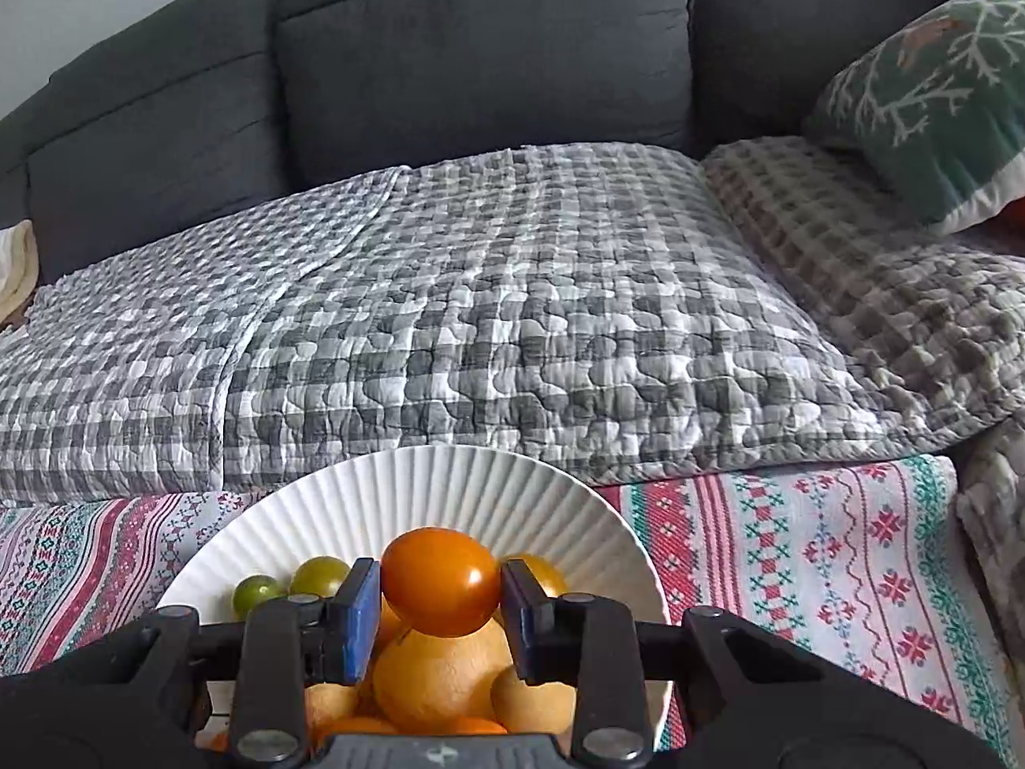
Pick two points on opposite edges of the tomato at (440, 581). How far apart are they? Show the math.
True span ≈ 2.7 cm
Edge pixels: (440, 528), (440, 636)
Span in pixels = 636 − 528 = 108 px
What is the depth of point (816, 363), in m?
0.245
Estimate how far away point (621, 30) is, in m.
0.540
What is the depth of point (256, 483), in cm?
33.8
